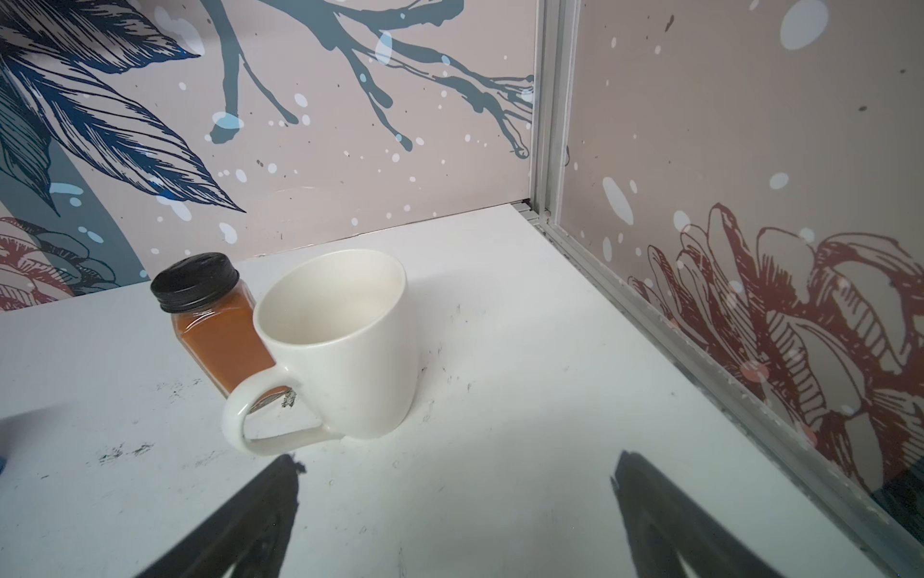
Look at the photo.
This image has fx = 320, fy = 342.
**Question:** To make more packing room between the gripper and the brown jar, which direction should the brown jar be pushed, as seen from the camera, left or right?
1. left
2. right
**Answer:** 1

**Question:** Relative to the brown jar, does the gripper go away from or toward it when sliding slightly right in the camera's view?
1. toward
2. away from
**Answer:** 2

